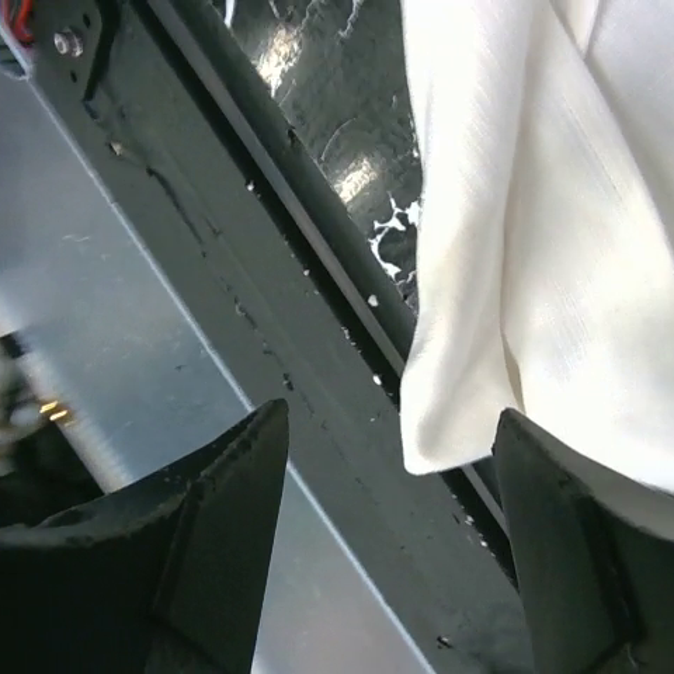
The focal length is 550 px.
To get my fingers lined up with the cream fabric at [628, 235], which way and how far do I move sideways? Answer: Right: 71mm.
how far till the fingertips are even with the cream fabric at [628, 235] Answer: Around 46mm.
